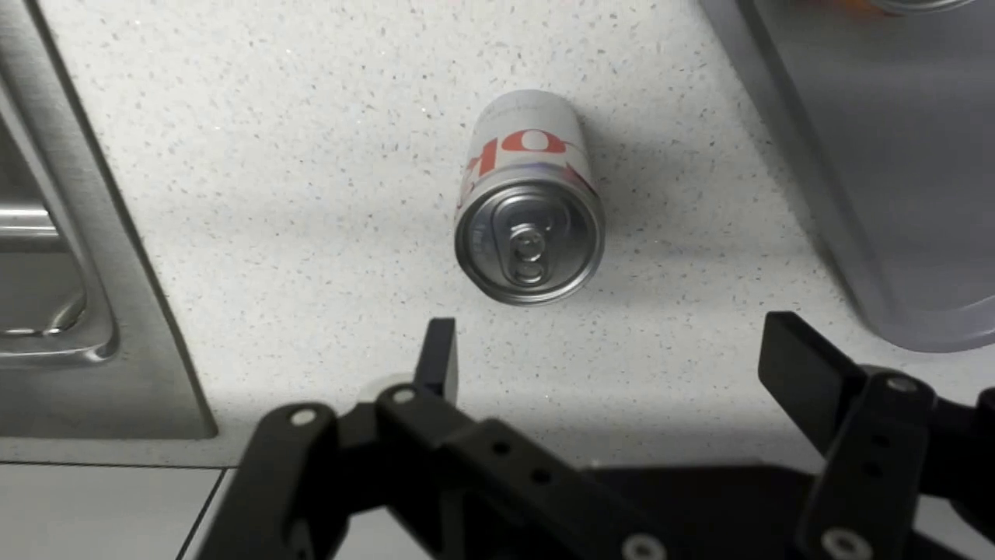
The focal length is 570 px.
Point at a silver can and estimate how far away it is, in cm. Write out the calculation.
Position in the image: (530, 212)
Opposite edges: (459, 197), (598, 197)
Span in pixels = 598 - 459 = 139 px
True span ≈ 4.9 cm
Distance from the camera = focal length * true span / span in pixels = 570 * 4.9 / 139 = 20.1 cm
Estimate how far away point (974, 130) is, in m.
0.278
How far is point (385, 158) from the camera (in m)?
0.299
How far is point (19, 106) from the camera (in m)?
0.289
